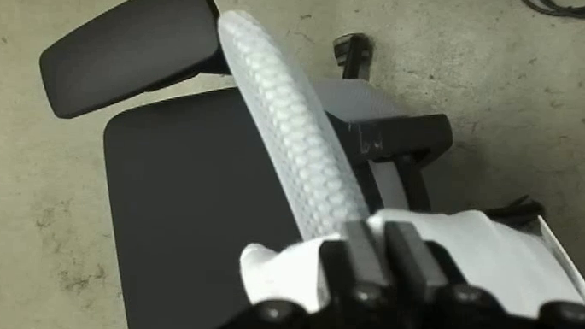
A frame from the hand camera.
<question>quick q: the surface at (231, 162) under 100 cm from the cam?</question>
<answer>yes</answer>
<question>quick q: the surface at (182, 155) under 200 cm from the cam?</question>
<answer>yes</answer>
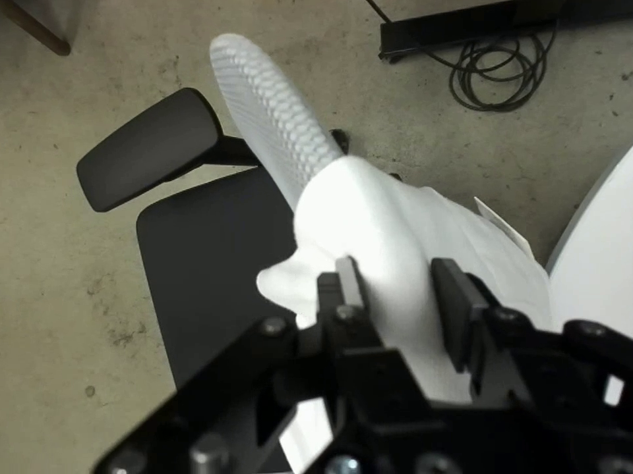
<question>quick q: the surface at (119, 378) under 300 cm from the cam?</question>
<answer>yes</answer>
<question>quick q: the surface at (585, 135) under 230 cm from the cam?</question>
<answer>yes</answer>
